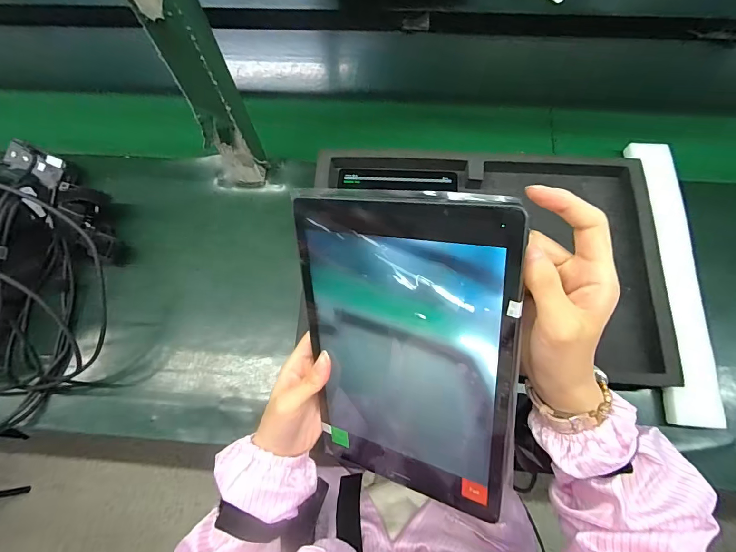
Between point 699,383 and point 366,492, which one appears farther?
point 366,492

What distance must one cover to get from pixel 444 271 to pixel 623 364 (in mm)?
359

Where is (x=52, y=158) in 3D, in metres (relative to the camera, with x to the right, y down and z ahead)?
(-0.447, -0.167, 0.535)

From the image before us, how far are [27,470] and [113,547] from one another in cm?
36.6

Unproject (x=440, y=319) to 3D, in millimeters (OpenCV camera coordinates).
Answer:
(51, 30, 266)

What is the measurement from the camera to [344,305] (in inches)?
11.92

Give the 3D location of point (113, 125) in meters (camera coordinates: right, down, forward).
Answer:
(-0.551, -0.326, 0.815)

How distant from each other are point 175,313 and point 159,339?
0.123ft

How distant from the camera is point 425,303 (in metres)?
0.270

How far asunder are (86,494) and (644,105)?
164.0 cm

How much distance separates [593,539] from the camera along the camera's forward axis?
0.307 meters

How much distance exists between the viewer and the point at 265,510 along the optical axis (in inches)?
13.03

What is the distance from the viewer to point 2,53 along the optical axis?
1312 mm

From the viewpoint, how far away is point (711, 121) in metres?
0.620

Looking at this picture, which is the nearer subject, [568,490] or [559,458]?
[559,458]

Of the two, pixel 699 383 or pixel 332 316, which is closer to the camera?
pixel 332 316

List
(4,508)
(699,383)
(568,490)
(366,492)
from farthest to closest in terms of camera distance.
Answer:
(4,508)
(366,492)
(699,383)
(568,490)

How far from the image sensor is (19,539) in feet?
3.301

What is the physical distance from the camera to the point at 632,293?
463 millimetres

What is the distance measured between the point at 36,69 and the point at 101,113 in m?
1.011

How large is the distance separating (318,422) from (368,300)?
148 mm

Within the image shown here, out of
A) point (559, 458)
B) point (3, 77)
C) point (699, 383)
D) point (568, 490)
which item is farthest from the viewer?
point (3, 77)

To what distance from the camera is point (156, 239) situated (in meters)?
0.506
